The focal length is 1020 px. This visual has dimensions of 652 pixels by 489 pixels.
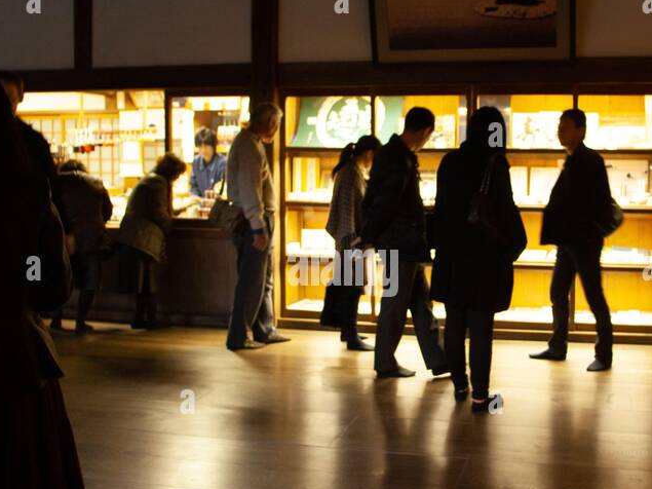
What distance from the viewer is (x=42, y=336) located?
2569mm

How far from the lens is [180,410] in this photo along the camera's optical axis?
5646mm

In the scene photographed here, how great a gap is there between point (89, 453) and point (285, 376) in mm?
2085

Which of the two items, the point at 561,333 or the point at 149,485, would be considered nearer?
the point at 149,485

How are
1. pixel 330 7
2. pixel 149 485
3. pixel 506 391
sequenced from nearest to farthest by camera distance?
pixel 149 485
pixel 506 391
pixel 330 7

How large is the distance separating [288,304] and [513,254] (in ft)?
12.5

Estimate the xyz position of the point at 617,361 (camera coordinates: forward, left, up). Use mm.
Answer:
(7431, -2143, -857)

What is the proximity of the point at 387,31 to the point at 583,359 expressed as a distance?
3142 millimetres

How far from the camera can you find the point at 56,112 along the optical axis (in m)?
9.89

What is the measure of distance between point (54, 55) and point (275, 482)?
651 centimetres

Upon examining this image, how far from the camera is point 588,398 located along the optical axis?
6.04 metres

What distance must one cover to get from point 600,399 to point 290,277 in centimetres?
375

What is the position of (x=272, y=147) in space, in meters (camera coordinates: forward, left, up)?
(8.98, 0.46, 0.84)

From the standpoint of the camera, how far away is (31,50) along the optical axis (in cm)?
977

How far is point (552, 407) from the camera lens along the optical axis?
576 cm

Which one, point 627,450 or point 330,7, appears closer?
point 627,450

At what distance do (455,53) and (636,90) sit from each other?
149 centimetres

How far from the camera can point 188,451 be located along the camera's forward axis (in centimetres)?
479

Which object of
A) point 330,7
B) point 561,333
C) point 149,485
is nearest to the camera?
point 149,485

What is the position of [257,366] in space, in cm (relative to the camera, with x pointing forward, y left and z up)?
(707, 48, -85)

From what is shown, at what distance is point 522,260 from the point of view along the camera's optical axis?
870 centimetres

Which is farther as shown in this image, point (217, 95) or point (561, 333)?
point (217, 95)

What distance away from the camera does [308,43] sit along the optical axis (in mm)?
8947
